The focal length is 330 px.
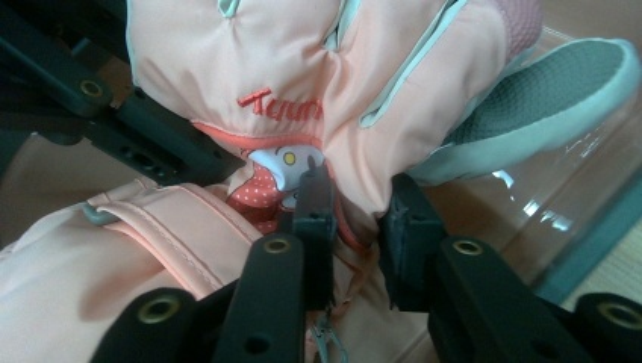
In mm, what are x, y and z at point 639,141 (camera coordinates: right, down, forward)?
(141, -18, 145)

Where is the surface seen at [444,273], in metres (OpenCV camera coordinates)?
(0.024, 0.018, 0.063)

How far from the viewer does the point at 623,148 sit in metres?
0.146

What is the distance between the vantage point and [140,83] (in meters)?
0.096

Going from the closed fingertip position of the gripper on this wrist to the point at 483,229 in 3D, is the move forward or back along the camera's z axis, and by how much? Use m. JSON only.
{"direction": "forward", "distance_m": 0.038}

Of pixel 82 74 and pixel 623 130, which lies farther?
pixel 623 130

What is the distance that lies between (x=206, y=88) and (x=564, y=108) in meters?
0.094

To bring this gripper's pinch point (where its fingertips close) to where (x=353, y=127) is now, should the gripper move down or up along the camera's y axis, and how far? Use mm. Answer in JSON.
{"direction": "up", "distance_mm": 21}

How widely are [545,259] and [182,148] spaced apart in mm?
151

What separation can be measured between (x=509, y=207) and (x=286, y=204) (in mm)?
110

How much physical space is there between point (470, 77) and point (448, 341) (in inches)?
2.25

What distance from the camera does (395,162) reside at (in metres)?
0.085

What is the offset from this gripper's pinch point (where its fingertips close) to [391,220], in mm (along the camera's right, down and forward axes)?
(9, 3, -30)

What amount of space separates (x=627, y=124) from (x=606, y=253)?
2.41 inches

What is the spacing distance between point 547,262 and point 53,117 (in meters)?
0.178

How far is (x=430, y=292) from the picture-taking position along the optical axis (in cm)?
7.2

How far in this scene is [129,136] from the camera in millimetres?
91

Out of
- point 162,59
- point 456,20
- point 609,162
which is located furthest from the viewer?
point 609,162

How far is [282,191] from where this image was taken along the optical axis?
97 millimetres

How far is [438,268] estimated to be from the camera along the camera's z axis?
0.066 metres

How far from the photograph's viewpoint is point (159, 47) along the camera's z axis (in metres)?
0.094

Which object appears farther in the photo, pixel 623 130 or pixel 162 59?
pixel 623 130

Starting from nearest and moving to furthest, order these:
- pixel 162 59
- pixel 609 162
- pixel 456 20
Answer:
pixel 456 20, pixel 162 59, pixel 609 162

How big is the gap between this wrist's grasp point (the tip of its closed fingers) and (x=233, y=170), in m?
0.040

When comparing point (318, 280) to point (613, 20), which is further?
point (613, 20)

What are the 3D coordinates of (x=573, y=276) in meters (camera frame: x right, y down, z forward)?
(0.104, 0.039, 0.135)

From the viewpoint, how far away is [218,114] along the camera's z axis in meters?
0.100
